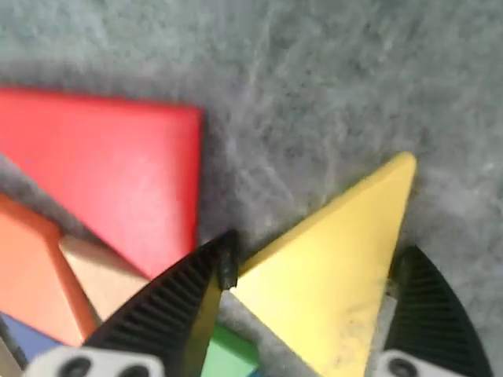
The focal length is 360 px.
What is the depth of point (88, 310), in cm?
12.6
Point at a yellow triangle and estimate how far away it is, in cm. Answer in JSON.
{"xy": [346, 236], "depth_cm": 10.4}
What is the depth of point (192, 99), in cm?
9.5
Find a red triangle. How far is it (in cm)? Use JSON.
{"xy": [119, 173], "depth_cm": 9.7}
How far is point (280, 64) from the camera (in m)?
0.090
